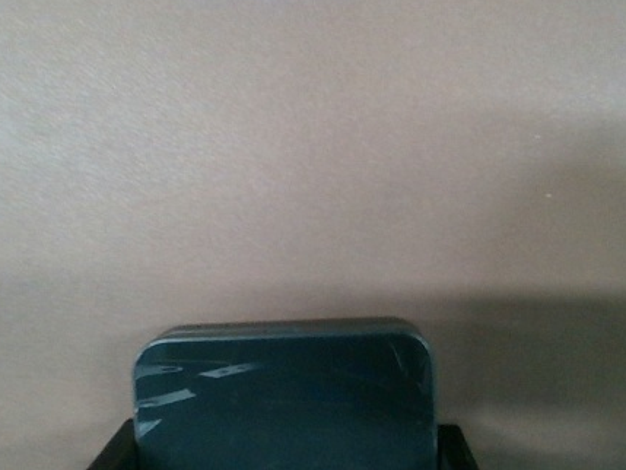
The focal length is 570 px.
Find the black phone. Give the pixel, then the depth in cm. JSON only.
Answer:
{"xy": [286, 442], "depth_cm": 12.9}

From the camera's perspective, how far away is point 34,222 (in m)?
0.153

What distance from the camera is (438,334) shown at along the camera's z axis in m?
0.153

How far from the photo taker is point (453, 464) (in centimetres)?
12.7

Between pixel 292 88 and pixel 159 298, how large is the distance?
0.220 feet

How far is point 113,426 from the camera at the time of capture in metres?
0.154

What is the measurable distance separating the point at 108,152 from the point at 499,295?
0.370 feet

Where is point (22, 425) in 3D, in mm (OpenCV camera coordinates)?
(-78, 51, 154)

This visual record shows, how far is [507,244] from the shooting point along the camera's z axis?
0.501ft

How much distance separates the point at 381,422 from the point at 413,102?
8.3cm

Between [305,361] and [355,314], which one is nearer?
[305,361]

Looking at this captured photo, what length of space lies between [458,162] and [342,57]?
0.140ft

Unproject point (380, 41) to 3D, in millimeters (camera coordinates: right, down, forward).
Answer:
(18, -52, 153)

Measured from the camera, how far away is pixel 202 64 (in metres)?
0.153

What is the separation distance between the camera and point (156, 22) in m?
0.153

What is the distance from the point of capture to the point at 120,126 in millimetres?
153
